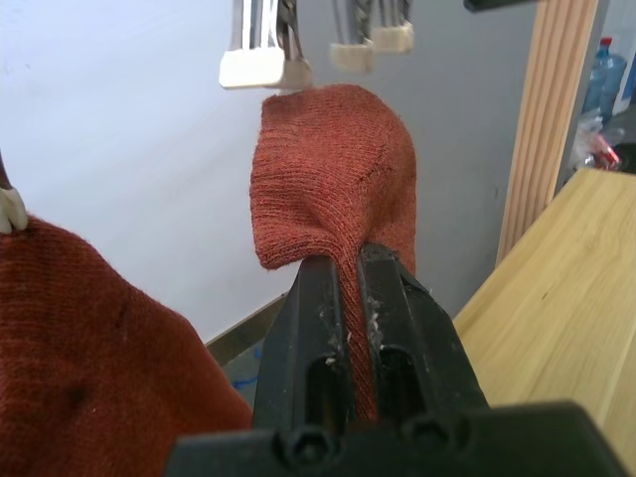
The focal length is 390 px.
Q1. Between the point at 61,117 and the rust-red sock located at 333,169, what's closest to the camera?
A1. rust-red sock located at 333,169

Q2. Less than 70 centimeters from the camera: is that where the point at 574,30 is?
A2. yes

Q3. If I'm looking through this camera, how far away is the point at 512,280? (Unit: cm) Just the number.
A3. 30.3

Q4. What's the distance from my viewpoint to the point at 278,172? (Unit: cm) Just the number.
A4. 10.4

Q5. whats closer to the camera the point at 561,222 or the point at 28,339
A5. point at 28,339

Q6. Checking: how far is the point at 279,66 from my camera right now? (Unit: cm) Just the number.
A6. 11.6

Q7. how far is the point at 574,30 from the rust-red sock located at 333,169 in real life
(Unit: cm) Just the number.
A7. 35.5

